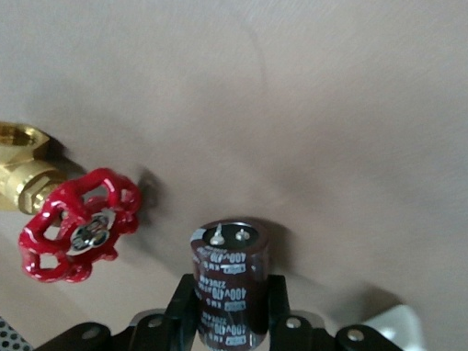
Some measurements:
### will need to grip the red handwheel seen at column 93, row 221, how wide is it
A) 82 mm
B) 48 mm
B

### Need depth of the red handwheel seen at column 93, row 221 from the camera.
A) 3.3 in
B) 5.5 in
B

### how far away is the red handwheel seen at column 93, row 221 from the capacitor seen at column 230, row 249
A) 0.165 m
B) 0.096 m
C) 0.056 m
C

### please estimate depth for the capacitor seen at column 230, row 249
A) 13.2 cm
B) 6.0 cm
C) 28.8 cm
A

